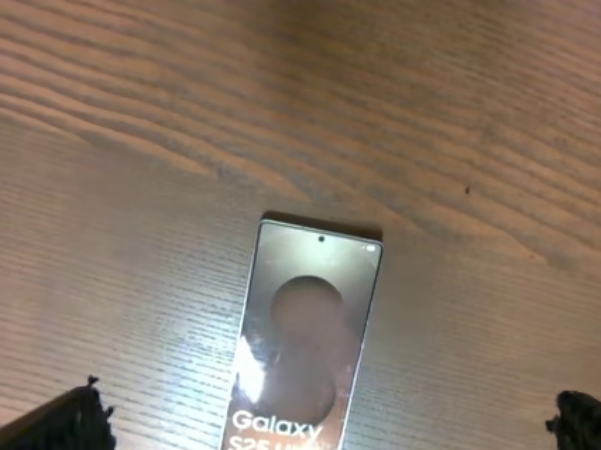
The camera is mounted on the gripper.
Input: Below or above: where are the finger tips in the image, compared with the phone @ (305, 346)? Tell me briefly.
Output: In the image, the finger tips are below the phone @ (305, 346).
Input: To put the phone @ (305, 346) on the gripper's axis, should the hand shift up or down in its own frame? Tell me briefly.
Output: Move the gripper down.
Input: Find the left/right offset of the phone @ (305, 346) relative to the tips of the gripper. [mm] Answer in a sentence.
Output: The arm's lateral step to align the jaws with the phone @ (305, 346) is 23 millimetres left.
